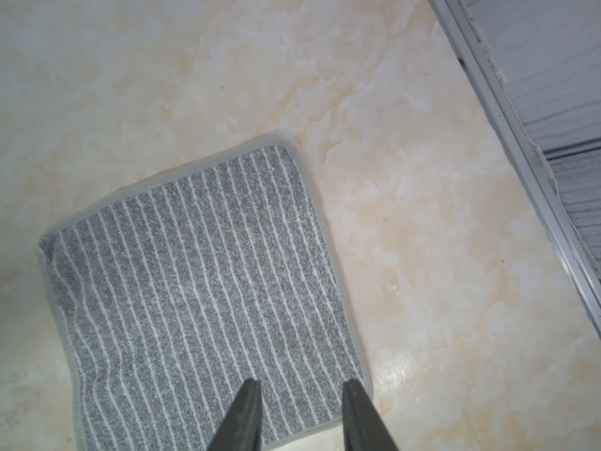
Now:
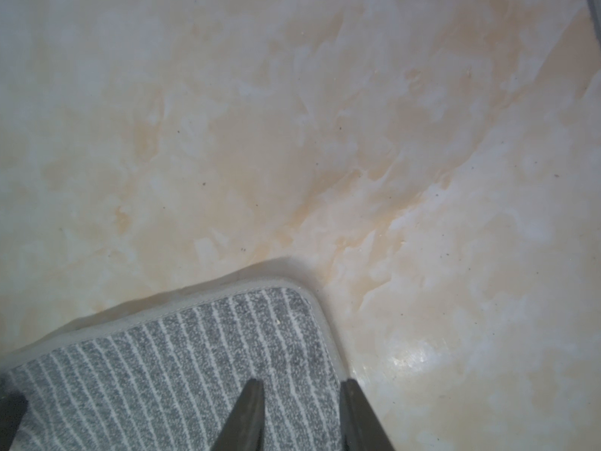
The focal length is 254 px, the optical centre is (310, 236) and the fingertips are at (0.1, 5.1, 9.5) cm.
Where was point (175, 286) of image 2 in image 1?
[199, 156]
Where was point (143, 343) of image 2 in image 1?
[174, 195]
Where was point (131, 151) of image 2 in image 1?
[175, 69]
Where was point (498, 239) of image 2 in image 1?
[401, 111]
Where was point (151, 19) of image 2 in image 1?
out of view
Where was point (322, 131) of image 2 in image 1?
[296, 54]
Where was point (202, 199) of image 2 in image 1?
[221, 96]
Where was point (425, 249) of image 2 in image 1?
[361, 120]
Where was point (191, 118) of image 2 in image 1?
[216, 49]
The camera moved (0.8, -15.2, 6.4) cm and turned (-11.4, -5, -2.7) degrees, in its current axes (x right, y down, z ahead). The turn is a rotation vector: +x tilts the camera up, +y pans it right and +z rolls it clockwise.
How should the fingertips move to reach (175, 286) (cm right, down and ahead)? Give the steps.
In image 1: (199, 156)
Lens distortion: small
Corrected for the turn = (199, 156) rotated by (11.4, 5, 2.7) degrees = (221, 95)
Disparity in y = 95 - 286 = -191 px
Pixels from centre = 95 - 236 = -141 px
Depth = (focal length * move down - pixels from centre * move ahead) / disparity = (254 * (-15.2) - (-141) * 6.4) / (-191) = (-3860.8 - (-902.4)) / (-191) = -2958.4 / (-191) = 15.5 cm
Right of the camera ~ -8.3 cm
Down from the camera ~ 2.9 cm
From the fingertips = (right, down, depth) - fingertips = (-8.3, 2.9, 15.5) - (0.1, 5.1, 9.5) = (-8.4, -2.2, 6.0) cm
If I closed now, would that point be between the fingertips? no
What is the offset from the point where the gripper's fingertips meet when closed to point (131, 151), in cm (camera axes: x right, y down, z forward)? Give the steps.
In image 1: (175, 69)
Lens distortion: small, but non-square pixels can throw off triangulation
Depth by eye ~ 15.3 cm
Right of the camera ~ -10.8 cm
Down from the camera ~ -4.8 cm
From the fingertips = (right, down, depth) - fingertips = (-10.8, -4.8, 15.3) - (0.1, 5.1, 9.5) = (-10.9, -9.9, 5.8) cm
If I closed now, would that point be between the fingertips? no
